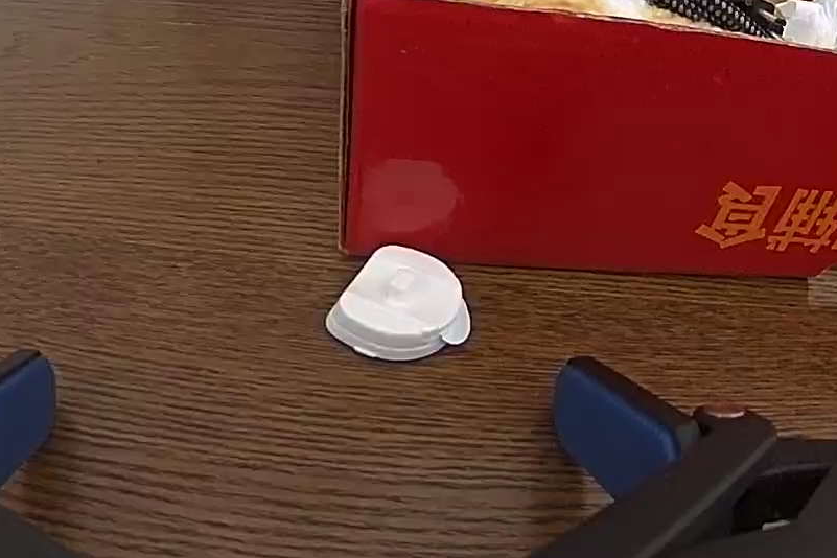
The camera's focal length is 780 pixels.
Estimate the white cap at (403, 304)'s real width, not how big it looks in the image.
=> 2.5 centimeters
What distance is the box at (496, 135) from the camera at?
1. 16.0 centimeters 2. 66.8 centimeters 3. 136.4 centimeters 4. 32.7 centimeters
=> 1. 16.0 centimeters
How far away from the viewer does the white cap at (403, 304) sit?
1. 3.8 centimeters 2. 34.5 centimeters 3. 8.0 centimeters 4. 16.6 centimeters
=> 4. 16.6 centimeters
